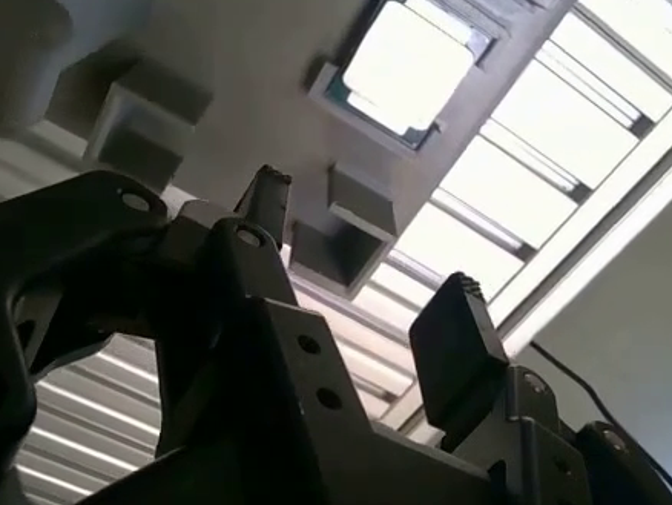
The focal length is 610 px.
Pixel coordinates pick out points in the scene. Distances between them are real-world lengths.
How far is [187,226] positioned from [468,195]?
0.203m

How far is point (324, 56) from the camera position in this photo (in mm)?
254

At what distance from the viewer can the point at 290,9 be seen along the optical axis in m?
0.246

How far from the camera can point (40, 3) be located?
0.123m

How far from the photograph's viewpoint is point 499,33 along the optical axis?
241 mm

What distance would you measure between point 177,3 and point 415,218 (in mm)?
140

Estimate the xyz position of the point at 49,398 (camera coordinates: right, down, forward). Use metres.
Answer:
(-0.171, 0.087, 0.359)

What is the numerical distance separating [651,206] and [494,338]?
0.679 ft

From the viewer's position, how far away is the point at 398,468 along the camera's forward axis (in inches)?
3.06

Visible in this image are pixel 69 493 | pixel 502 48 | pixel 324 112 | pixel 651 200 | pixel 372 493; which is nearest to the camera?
pixel 372 493

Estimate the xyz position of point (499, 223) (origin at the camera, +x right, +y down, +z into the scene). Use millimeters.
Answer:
(81, -14, 302)

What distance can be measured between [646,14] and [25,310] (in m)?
0.266

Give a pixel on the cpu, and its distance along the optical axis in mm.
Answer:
(408, 59), 241 mm

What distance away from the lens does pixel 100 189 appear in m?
0.105

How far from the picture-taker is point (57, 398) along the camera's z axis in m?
0.359

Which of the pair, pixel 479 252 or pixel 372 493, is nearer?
pixel 372 493

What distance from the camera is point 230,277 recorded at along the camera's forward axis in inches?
3.72

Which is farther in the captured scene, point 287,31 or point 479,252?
point 479,252
